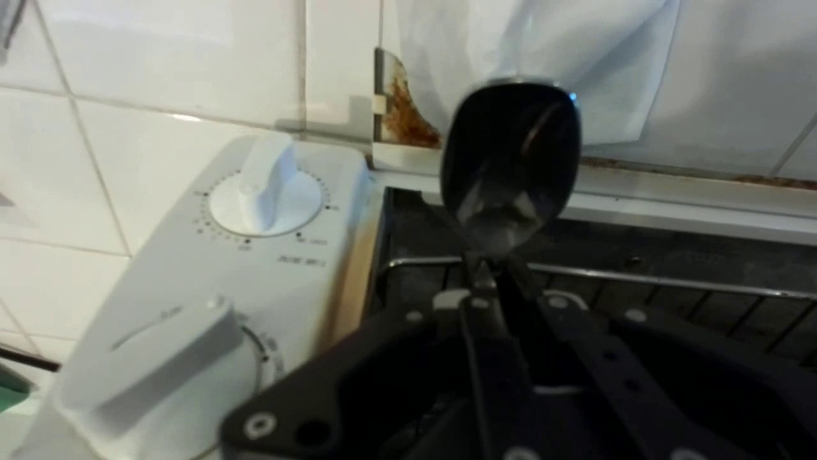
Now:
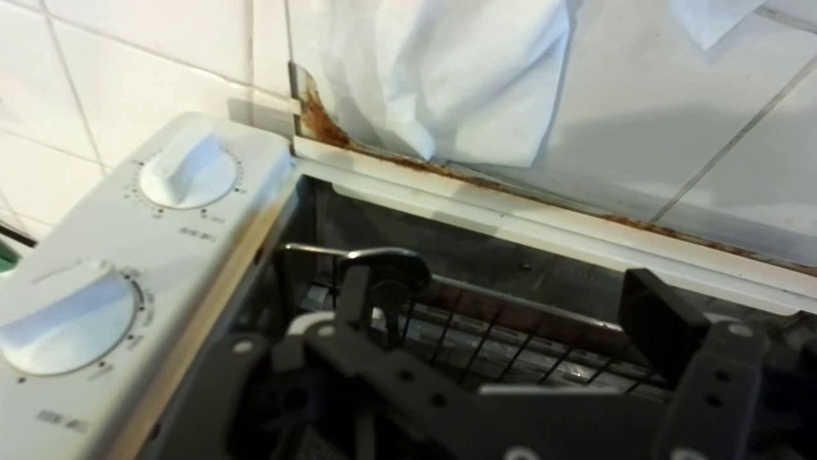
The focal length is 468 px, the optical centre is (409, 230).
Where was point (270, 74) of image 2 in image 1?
[330, 88]
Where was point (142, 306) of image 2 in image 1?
[264, 356]
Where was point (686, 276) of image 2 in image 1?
out of view
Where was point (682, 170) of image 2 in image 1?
[801, 116]
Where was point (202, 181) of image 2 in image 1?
[287, 201]
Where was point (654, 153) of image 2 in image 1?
[770, 101]
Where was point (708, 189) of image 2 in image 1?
out of view
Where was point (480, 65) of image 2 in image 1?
[589, 25]
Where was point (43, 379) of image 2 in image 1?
out of view
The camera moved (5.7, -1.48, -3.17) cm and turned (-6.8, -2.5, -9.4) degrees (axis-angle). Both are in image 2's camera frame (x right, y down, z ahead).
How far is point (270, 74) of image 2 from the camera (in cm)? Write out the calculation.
In image 1: (330, 88)
Lens distortion: small
Corrected for the turn = (330, 88) rotated by (6.8, 2.5, 9.4) degrees = (377, 16)
Shift in x = 377 - 270 = 107 px
Pixels from centre = 377 - 409 = -32 px
Depth = (focal length · move right - pixels from centre · move ahead) / shift = (468 · 5.7 - (-32) · (-3.17)) / 107 = (2667.6 - 101.44) / 107 = 2566.16 / 107 = 24.0 cm
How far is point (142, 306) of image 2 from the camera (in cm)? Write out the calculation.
In image 1: (264, 356)
Lens distortion: small
Corrected for the turn = (264, 356) rotated by (6.8, 2.5, 9.4) degrees = (275, 274)
Shift in x = 275 - 142 = 133 px
Pixels from centre = 275 - 409 = -134 px
Depth = (focal length · move right - pixels from centre · move ahead) / shift = (468 · 5.7 - (-134) · (-3.17)) / 133 = (2667.6 - 424.78) / 133 = 2242.82 / 133 = 16.9 cm
